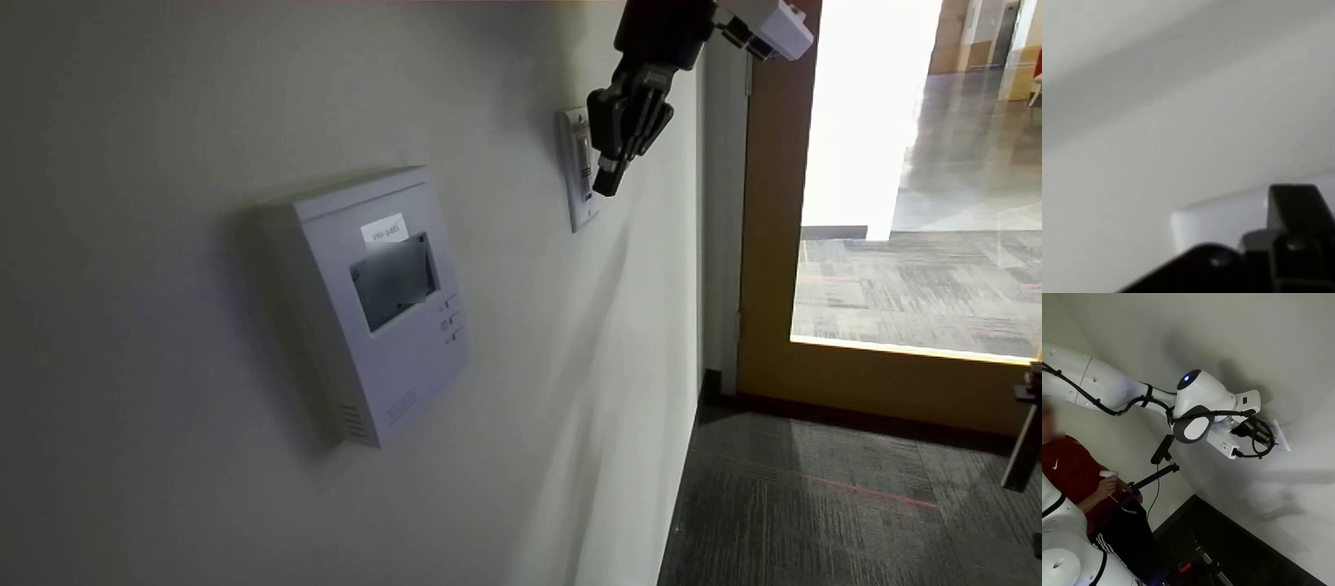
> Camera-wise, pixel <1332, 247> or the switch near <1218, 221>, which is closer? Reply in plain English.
Going with pixel <1332, 247>.
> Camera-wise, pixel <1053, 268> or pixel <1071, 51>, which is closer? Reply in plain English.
Going with pixel <1053, 268>.
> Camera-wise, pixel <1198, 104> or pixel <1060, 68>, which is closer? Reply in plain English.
Going with pixel <1198, 104>.
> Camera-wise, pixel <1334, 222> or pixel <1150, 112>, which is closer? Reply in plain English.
Going with pixel <1334, 222>.
